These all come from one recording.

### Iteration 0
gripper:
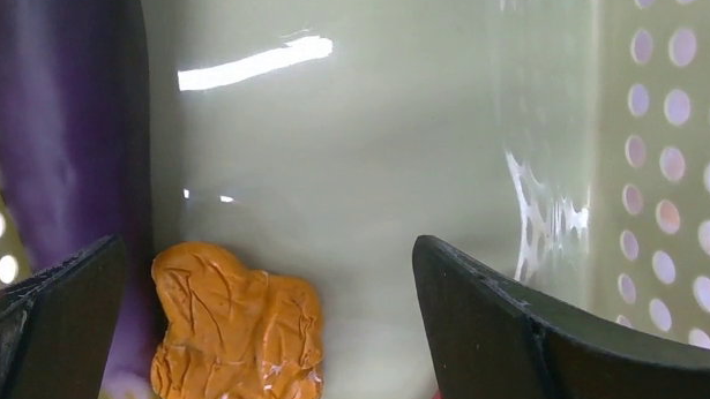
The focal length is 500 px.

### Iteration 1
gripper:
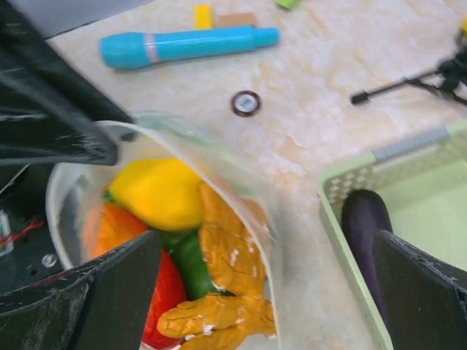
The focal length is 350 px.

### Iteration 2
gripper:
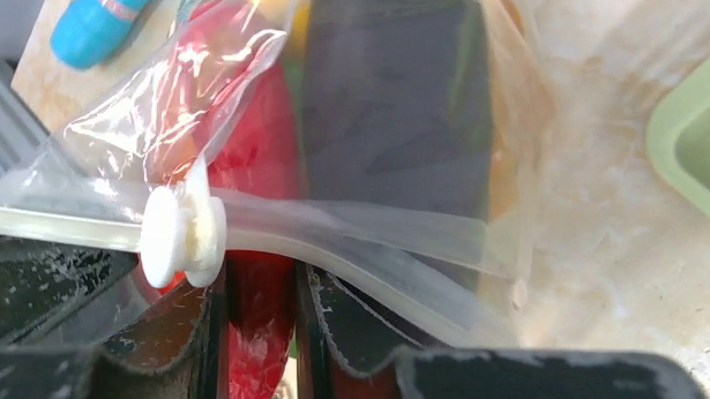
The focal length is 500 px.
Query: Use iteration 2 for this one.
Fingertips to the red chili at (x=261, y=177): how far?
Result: roughly 42 millimeters
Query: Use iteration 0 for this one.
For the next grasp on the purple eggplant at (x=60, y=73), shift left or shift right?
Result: left
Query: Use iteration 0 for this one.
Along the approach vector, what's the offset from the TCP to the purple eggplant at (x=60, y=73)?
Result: roughly 25 millimeters
